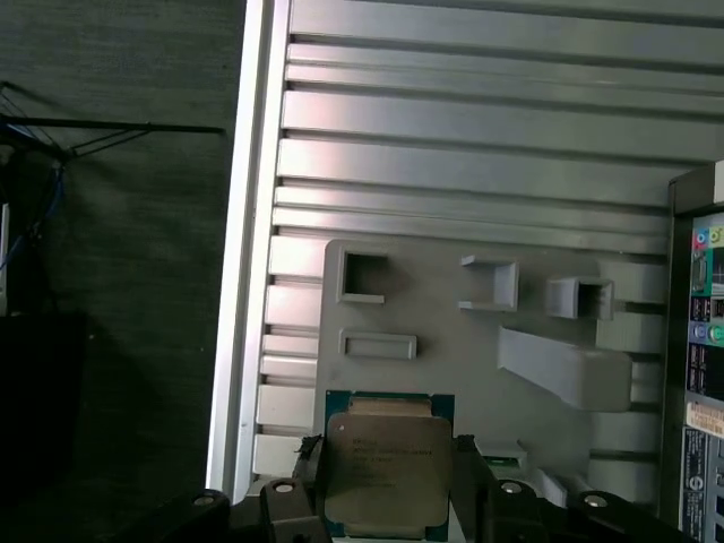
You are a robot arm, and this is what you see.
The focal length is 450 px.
Q1. What's the depth of point (473, 496) in this frame?
[1] 11.8 centimetres
[2] 2.6 centimetres
[3] 25.3 centimetres
[4] 5.5 centimetres
A1. [1]

Q2. I'm trying to tell which is farther from the camera, point (137, 464) or point (463, 396).
[1] point (137, 464)
[2] point (463, 396)
A2. [1]

Q3. distance from point (473, 496) to point (412, 439)?
[1] 3.8 centimetres
[2] 2.1 centimetres
A3. [1]

Q4. depth of point (304, 371)
[1] 107.8 centimetres
[2] 35.9 centimetres
[3] 62.2 centimetres
A4. [2]

Q5. What's the depth of point (641, 136) in this frame?
[1] 20.2 centimetres
[2] 36.3 centimetres
A5. [2]

Q6. Depth of point (412, 439) from the viewer?
[1] 15.4 centimetres
[2] 32.8 centimetres
[3] 70.2 centimetres
A6. [1]

